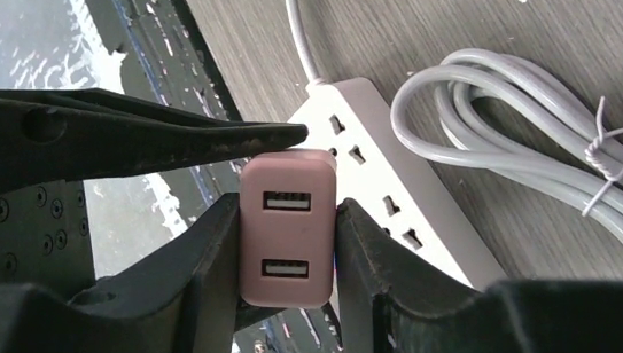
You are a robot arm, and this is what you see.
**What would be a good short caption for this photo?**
Gripper holding a pink USB plug

**How distant is the white power strip @ (x=396, y=180) from the pale pink plug @ (x=285, y=261)? Answer in a sentence.**
I'd say 11.8 centimeters.

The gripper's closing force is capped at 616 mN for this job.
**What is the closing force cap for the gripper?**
The gripper's closing force is capped at 616 mN.

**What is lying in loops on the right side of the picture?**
A coiled white cable

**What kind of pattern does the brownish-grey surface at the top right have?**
Wood grain

